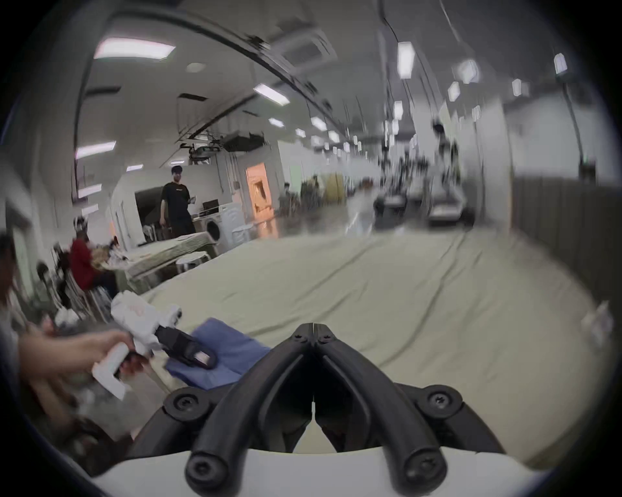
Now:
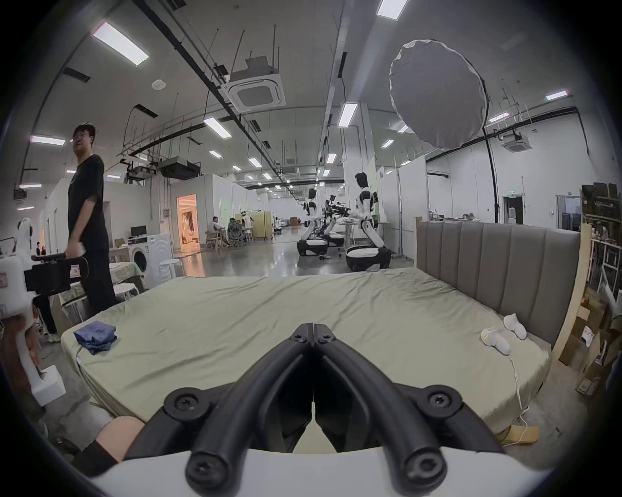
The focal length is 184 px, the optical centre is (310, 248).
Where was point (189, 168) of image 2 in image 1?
[252, 140]
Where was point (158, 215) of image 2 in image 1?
[229, 187]
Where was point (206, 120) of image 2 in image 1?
[258, 89]
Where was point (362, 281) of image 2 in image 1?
[457, 241]
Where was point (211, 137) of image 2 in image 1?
[267, 105]
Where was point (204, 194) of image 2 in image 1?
[272, 162]
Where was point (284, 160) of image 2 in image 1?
[349, 119]
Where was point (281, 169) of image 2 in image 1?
[347, 128]
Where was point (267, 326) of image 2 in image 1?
[354, 290]
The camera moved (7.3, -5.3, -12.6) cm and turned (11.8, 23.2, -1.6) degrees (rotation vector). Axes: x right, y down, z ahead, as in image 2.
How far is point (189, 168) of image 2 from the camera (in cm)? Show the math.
Match in image 1: (252, 140)
Lens distortion: too large to triangulate
Depth ≈ 589.0 cm
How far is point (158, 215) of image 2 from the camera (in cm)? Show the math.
Match in image 1: (229, 187)
Lens distortion: too large to triangulate
Depth ≈ 592.3 cm
